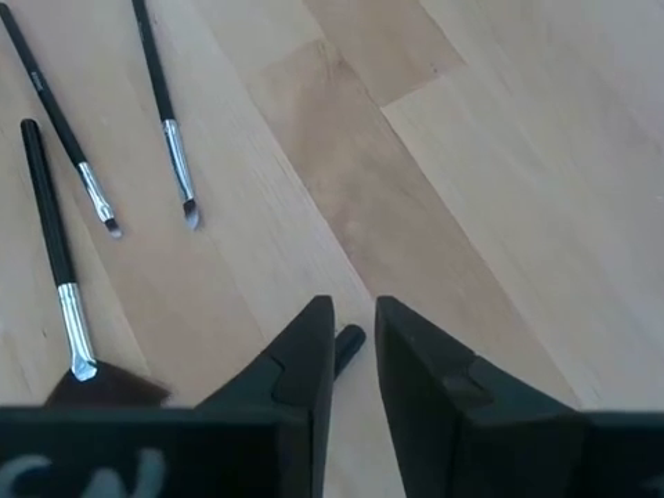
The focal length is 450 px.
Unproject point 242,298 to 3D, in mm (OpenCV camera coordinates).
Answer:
(-37, 20, 186)

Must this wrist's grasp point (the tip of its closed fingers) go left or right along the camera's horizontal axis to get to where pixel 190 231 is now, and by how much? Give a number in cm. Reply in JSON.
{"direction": "left", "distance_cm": 6.9}

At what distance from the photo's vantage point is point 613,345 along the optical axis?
179 millimetres

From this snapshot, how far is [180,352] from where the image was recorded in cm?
18.1

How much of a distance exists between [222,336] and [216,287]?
0.021m

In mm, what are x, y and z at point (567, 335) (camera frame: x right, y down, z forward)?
(93, 34, 180)

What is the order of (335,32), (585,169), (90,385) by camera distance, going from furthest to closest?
(335,32)
(585,169)
(90,385)

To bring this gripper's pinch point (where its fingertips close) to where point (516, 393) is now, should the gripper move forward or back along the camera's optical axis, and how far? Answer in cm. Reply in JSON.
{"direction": "back", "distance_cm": 4.5}

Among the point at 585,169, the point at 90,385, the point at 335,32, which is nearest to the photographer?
the point at 90,385

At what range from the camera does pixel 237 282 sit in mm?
187

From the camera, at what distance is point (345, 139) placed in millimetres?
203

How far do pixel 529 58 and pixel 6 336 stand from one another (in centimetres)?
26.3

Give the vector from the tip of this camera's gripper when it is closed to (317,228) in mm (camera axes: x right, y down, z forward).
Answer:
(-13, -27, 83)

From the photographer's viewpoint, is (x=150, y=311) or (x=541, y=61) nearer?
(x=150, y=311)

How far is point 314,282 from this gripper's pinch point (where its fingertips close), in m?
0.079

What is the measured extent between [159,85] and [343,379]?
0.518 feet

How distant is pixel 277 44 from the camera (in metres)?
0.216

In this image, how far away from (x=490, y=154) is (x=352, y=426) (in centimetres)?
12.9

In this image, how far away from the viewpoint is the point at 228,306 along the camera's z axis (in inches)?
7.29

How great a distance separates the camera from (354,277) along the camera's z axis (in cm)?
18.7

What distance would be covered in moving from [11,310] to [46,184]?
0.186 feet

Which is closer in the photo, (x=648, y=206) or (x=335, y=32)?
(x=648, y=206)

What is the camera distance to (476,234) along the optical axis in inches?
7.52

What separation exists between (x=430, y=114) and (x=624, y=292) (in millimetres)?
110

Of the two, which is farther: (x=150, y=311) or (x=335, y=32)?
(x=335, y=32)

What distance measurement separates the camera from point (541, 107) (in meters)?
0.205

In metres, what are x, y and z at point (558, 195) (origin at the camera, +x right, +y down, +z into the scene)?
(0.096, -0.023, 0.194)
